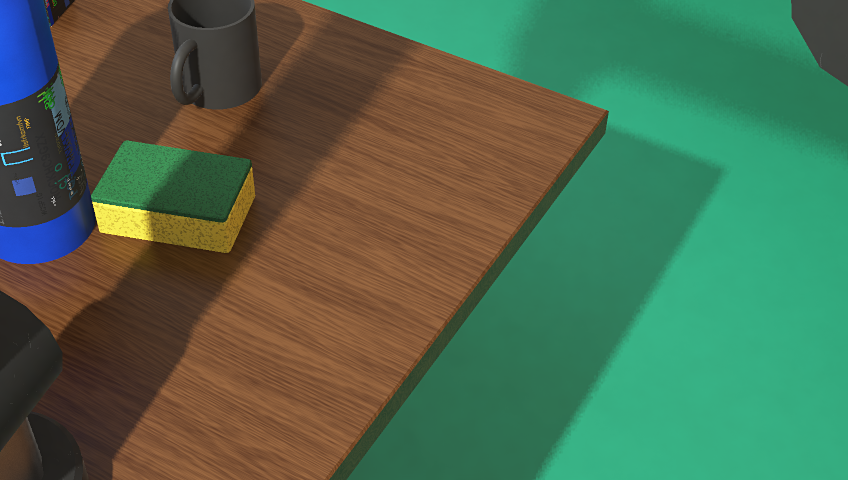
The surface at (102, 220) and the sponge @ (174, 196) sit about 6.4 cm from each other.
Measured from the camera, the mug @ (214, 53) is 101.7 cm away.
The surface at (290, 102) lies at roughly 106.9 cm from the camera.
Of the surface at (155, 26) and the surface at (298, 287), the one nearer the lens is the surface at (298, 287).
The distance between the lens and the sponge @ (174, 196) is 91.9 cm.
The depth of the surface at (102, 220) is 93.3 cm.
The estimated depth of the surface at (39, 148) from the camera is 85.2 cm.
